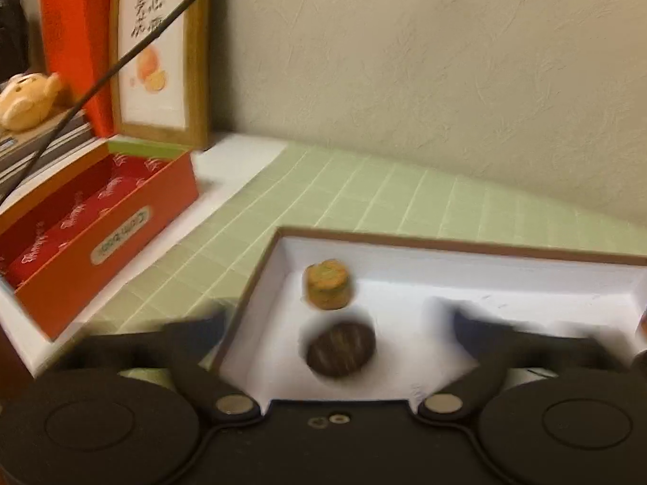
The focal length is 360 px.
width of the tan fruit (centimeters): 3.3
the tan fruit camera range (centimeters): 24.5
